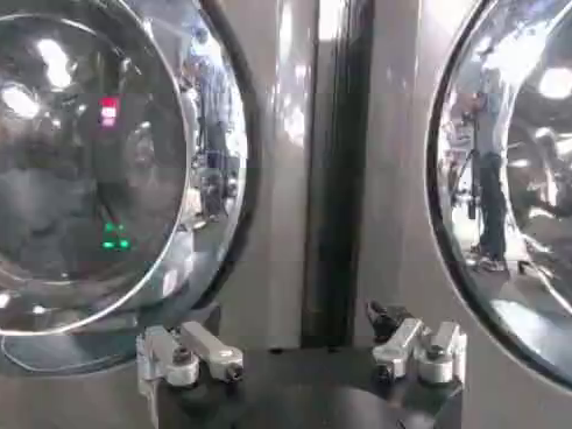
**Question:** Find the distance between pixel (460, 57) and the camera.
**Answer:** It's 47.9 centimeters away.

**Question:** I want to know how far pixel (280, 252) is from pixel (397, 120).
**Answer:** Close to 23.8 centimeters.

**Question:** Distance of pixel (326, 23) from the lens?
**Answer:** Maybe 50.0 centimeters.

